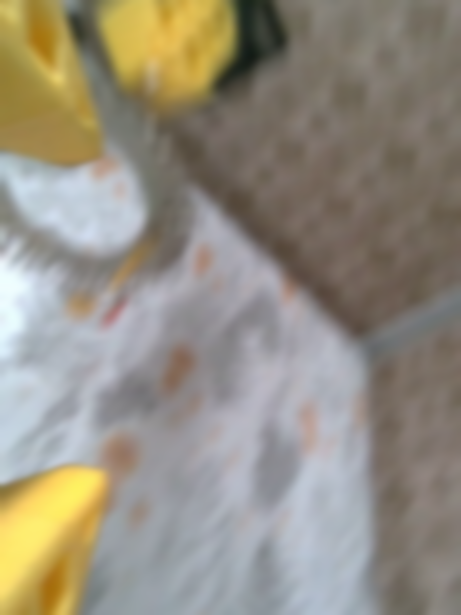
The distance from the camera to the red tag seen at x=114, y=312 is 0.430 m.
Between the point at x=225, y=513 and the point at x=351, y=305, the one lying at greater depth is the point at x=351, y=305.
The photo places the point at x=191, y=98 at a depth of 0.183 m.
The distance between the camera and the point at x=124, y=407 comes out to 0.377 m.
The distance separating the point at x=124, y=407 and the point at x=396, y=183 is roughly 0.618 m.
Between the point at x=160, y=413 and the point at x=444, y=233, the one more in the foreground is the point at x=160, y=413.
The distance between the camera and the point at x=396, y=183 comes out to 0.691 m.
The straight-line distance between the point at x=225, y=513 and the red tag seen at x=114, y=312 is 0.249 m.
